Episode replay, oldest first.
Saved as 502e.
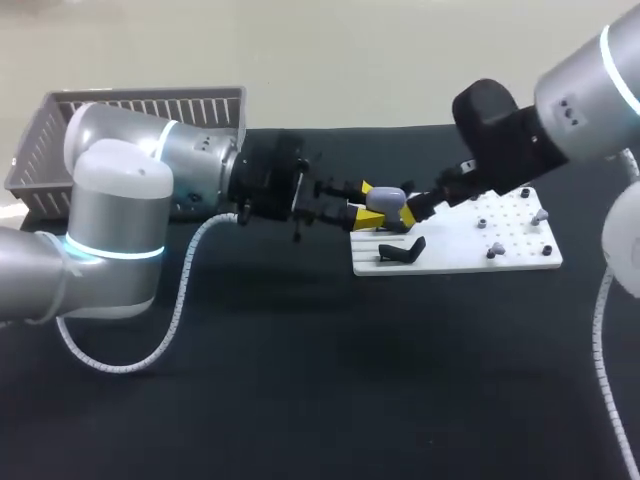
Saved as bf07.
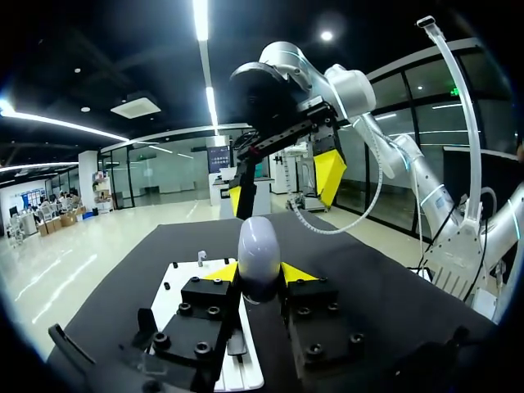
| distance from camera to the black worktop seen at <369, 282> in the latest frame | 244 mm. |
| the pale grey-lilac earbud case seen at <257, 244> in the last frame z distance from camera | 92 mm. |
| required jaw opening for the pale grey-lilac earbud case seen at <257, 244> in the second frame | 25 mm. |
